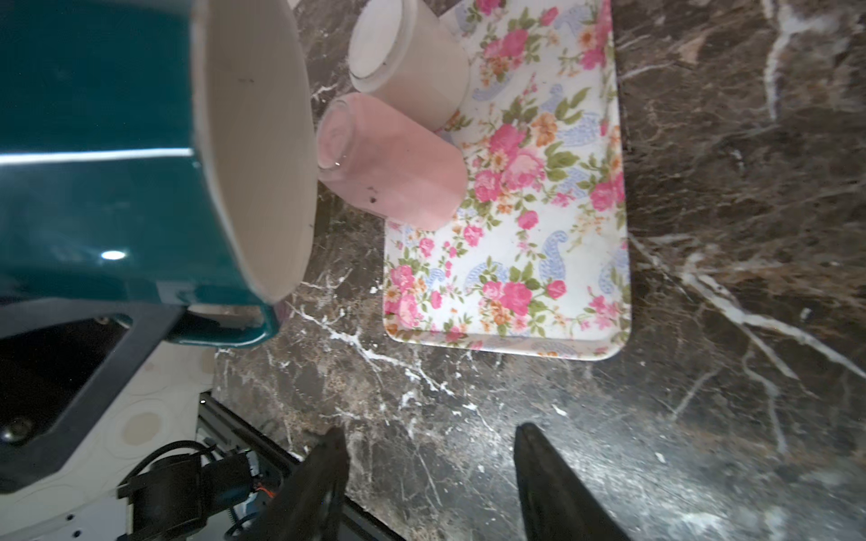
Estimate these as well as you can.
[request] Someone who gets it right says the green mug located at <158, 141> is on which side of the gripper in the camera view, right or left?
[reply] Left.
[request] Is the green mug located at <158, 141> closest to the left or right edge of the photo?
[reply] Left.
